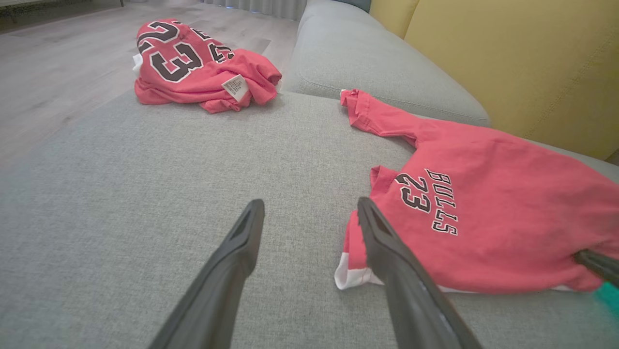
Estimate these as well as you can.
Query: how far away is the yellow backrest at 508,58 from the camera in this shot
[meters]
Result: About 0.657 m.
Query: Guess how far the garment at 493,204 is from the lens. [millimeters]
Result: About 207 mm.
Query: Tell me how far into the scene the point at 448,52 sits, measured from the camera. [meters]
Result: About 0.946 m.
